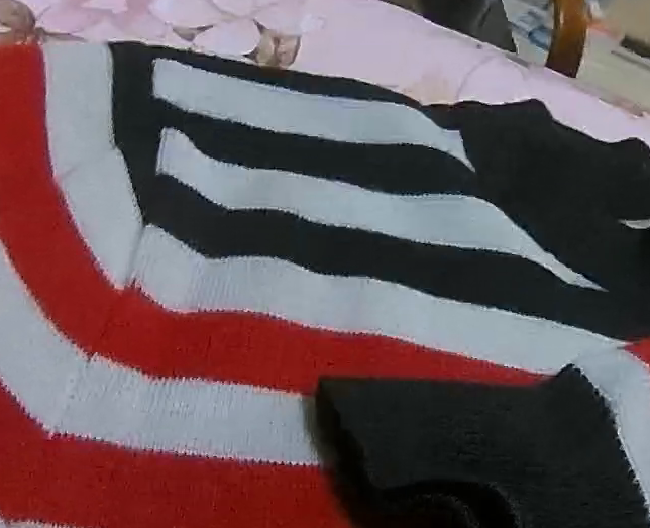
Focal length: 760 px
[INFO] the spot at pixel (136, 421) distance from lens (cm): 15
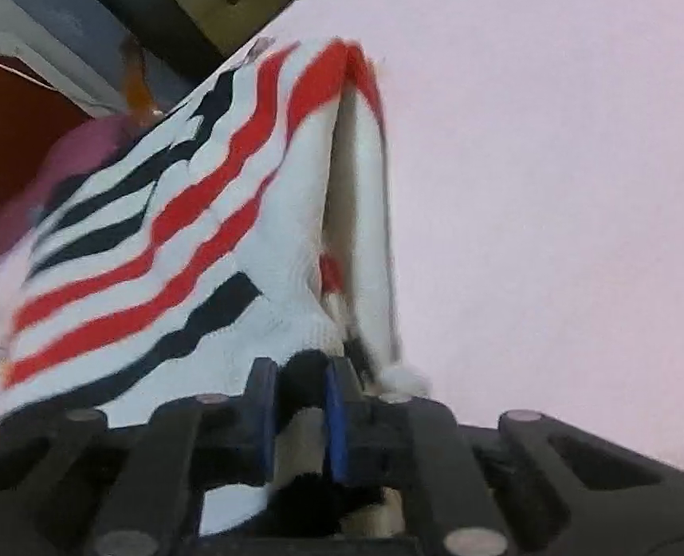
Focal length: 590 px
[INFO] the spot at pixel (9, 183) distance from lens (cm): 171
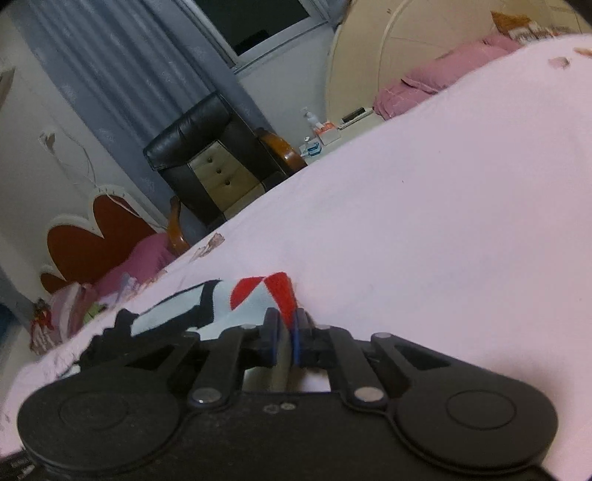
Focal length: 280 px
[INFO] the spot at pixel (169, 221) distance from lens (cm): 101
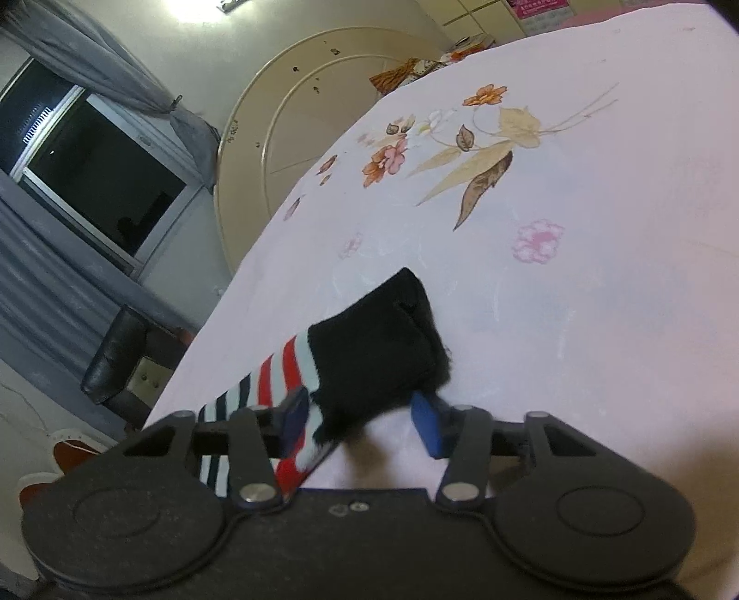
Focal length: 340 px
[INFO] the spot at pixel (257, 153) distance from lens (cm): 146
